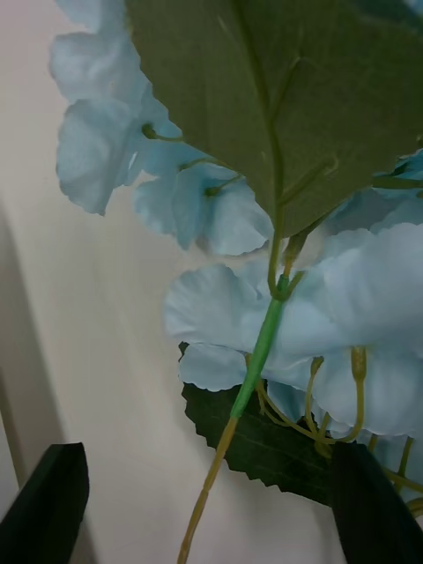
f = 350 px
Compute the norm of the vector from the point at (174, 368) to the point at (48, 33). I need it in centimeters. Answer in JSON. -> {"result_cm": 19.8}
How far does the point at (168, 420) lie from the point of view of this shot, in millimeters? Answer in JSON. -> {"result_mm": 161}
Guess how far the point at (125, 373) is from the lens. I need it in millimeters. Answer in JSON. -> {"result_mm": 168}
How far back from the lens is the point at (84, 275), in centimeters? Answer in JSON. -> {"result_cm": 17.7}
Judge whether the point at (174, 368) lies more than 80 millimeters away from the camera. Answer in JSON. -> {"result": true}
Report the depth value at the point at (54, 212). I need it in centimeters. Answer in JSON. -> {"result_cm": 18.3}
